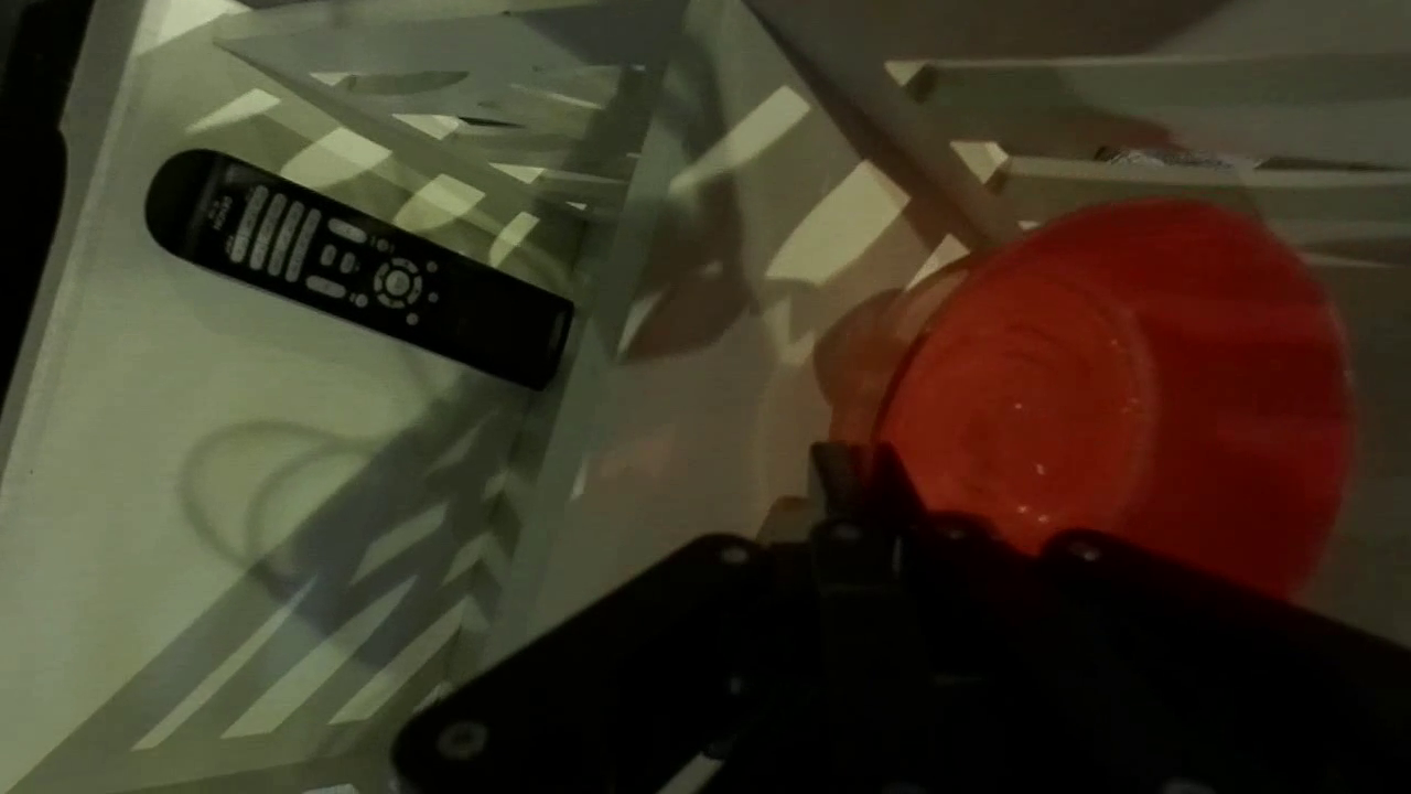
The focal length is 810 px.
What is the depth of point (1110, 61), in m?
0.157
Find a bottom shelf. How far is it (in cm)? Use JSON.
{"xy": [120, 496], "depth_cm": 38.0}
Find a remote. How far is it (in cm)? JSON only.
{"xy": [364, 264], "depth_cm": 40.6}
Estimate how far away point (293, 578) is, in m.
0.452
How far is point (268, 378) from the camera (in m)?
0.413
